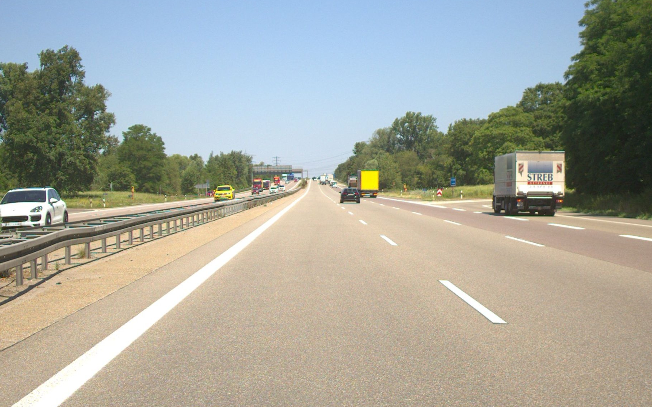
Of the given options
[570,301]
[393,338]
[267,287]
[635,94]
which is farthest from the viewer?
[635,94]

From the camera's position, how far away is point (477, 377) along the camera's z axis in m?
9.79

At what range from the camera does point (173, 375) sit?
9.86 m

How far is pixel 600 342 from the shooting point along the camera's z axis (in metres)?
12.1

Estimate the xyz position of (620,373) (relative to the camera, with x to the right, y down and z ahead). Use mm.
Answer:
(2412, 1389, 10118)

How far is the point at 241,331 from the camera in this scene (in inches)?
505

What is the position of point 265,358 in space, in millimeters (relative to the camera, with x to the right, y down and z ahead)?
(-532, 1359, 10886)

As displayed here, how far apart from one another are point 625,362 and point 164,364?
13.0 feet

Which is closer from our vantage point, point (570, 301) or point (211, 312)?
point (211, 312)

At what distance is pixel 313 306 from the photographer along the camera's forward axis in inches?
611

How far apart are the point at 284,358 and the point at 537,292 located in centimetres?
788

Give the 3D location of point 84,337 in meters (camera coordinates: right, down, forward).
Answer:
(-2.39, 1.33, 12.22)

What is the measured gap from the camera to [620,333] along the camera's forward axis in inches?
510

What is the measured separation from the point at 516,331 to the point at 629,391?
376cm

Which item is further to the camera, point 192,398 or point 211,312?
point 211,312

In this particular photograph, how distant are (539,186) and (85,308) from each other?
49845 mm

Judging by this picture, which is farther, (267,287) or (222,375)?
(267,287)

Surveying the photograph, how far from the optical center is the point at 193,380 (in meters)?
9.59

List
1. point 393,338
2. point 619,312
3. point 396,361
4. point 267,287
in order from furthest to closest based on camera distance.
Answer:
point 267,287, point 619,312, point 393,338, point 396,361

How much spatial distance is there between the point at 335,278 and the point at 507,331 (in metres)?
7.21

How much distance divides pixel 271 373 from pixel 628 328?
5050 mm

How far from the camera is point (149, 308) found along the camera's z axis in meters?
15.2

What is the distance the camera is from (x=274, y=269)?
72.0ft
